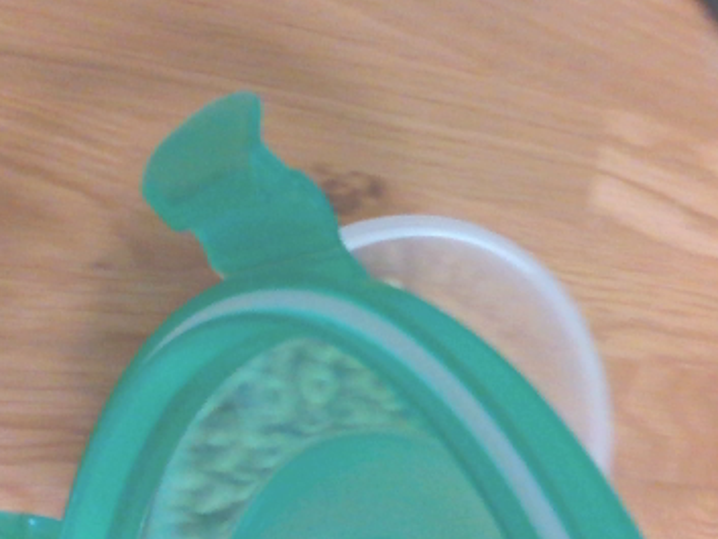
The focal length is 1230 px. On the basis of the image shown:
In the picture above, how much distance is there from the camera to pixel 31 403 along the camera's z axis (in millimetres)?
386

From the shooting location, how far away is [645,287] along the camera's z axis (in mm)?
512

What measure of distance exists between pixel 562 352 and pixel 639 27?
16.9cm

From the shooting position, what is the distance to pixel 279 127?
0.43m

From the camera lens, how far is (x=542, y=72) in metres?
0.48

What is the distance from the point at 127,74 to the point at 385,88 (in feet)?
0.32

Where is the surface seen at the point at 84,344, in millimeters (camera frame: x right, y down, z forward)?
(-88, 24, 394)

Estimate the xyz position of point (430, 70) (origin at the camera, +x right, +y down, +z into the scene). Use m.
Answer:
(0.026, -0.073, 0.456)

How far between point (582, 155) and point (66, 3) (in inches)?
8.26

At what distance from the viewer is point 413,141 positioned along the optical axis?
45.4 cm

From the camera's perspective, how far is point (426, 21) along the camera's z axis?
454 mm

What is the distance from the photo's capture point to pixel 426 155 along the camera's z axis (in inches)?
17.97

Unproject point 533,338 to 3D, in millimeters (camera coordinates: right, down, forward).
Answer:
(57, 23, 401)

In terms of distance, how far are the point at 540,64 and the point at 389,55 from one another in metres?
0.07

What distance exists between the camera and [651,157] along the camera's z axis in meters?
0.51

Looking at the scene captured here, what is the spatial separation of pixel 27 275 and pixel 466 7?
19.1 centimetres

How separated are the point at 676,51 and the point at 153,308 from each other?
248 mm

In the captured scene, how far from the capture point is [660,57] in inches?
20.07
